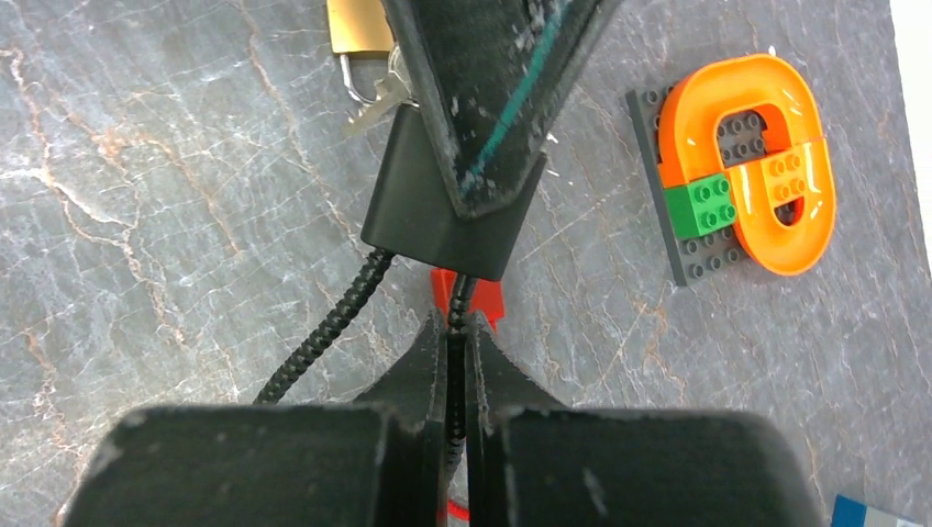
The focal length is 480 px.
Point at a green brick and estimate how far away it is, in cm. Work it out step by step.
Pixel: (700, 205)
Edges: (671, 216), (729, 198)
Size in the image = √((729 - 671)² + (216 - 198)²) = 61 px
True size ≈ 3.6 cm
Distance = focal length × true size / size in the image = 480 × 3.6 / 61 = 28.3 cm
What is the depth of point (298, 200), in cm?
22.7
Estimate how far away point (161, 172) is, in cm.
20.7
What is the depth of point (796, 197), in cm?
30.6
